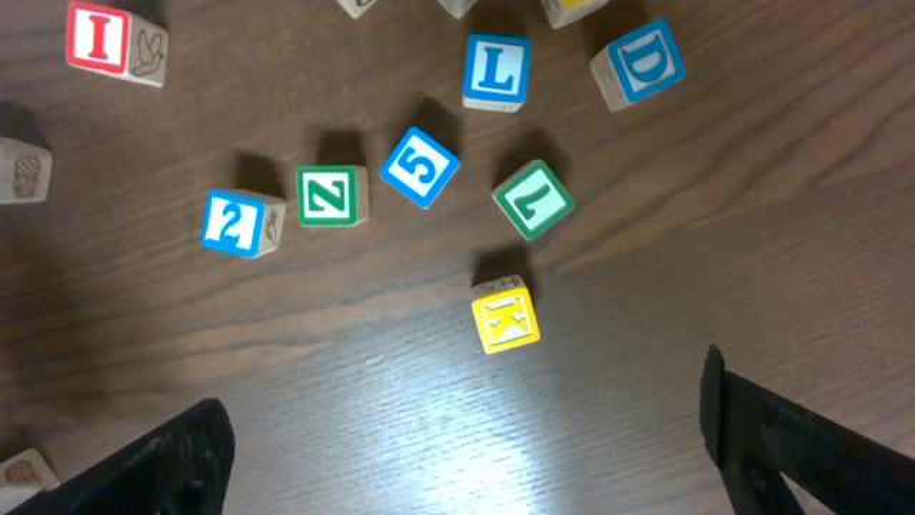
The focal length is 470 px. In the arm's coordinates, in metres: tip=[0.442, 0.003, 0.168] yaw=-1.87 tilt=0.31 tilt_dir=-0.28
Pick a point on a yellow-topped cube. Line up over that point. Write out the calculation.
Yellow-topped cube: at (503, 306)
Spot straight below the gripper: (456, 280)
Error right in the picture ≈ 0.024 m
Error up in the picture ≈ -0.008 m
Picture right, in the arm's axes = (cos(yaw), sin(yaw)) = (cos(-1.87), sin(-1.87)) = (-0.295, -0.956)
Picture up, in the arm's axes = (-sin(yaw), cos(yaw)) = (0.956, -0.295)
Move = error right · picture right + error up · picture up = 0.024 · (-0.295, -0.956) + (-0.008) · (0.956, -0.295) = (-0.015, -0.021) m
Goal = tip + move = (0.442, 0.003) + (-0.015, -0.021) = (0.427, -0.018) m
Distance to move = √((-0.015)² + (-0.021)²) = 0.026 m
Lined up before the move (within 0.02 m)? 0.026 ≥ 0.02, so no
